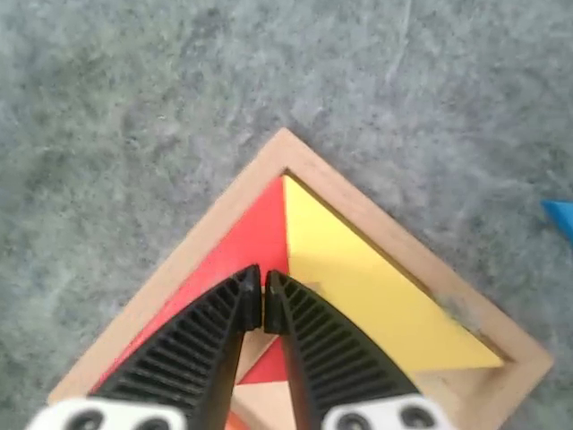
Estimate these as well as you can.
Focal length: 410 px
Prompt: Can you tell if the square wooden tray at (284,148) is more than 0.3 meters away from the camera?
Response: nope

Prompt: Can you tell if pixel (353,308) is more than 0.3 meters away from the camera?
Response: nope

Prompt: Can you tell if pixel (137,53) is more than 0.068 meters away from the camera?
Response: yep

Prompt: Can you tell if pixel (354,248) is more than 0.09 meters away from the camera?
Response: yep

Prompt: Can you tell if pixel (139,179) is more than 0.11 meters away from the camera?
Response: yep

